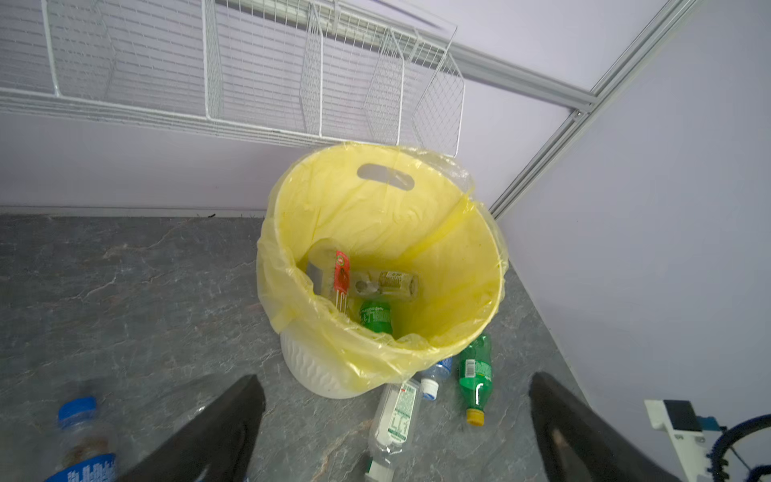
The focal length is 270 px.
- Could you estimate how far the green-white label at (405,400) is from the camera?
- 42.9 cm
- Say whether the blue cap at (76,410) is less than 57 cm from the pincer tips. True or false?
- True
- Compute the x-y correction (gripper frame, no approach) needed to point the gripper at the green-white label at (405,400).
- Right by 2.6 cm, then down by 32.1 cm
